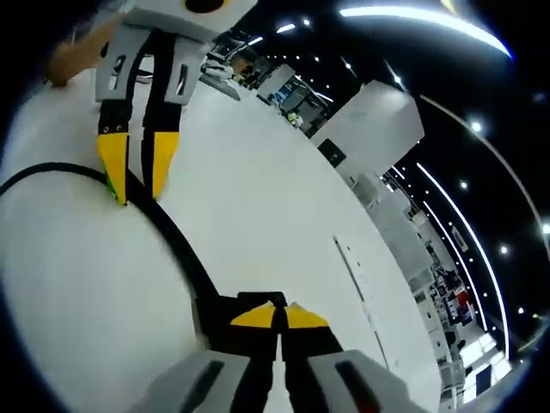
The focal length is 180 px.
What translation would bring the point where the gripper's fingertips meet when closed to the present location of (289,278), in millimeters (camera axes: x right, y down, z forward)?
(1, 2, 41)

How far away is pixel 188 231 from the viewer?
126mm

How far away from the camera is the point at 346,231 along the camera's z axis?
1.297 ft

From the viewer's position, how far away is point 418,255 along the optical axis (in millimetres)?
684

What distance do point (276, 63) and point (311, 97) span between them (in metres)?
1.840

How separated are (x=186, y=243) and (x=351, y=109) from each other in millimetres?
3427

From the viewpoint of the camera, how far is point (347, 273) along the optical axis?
0.877ft

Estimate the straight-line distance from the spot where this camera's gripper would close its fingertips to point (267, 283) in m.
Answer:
0.027

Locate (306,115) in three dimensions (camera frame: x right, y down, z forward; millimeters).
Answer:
(941, -3283, 5037)

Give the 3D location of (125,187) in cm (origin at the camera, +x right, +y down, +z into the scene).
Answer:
(-10.3, -2.2, 9.1)

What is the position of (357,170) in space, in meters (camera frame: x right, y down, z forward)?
(1.321, -0.784, 2.667)

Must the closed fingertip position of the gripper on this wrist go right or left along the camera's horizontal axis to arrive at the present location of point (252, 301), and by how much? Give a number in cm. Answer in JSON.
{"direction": "left", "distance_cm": 2.9}

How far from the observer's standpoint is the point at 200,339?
0.267 feet

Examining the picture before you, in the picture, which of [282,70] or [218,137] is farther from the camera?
[282,70]

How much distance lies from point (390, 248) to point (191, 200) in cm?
95.6

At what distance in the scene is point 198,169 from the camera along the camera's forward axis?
7.08 inches

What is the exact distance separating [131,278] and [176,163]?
4.98 inches

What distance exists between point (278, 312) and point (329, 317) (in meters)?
0.096

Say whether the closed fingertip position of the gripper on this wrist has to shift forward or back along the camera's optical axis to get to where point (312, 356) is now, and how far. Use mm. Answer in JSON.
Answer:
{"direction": "back", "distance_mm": 72}

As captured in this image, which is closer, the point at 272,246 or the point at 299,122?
the point at 272,246

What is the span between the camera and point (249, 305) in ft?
0.385

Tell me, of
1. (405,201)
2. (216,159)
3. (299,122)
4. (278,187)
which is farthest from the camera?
(405,201)

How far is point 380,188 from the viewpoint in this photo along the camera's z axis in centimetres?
214.1

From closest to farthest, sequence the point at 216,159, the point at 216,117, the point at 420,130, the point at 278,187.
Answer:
the point at 216,159 < the point at 278,187 < the point at 216,117 < the point at 420,130

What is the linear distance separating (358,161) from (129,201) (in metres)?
3.028

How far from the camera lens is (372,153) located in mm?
2554

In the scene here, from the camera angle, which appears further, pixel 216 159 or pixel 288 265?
pixel 216 159
